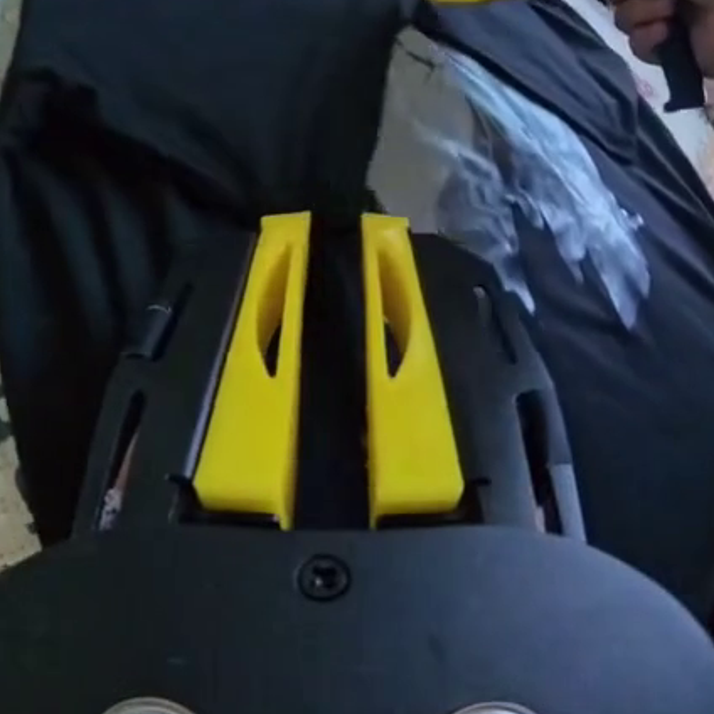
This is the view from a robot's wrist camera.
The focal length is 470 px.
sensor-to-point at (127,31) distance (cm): 19.7
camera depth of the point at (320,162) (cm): 23.7
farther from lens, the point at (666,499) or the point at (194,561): point at (666,499)
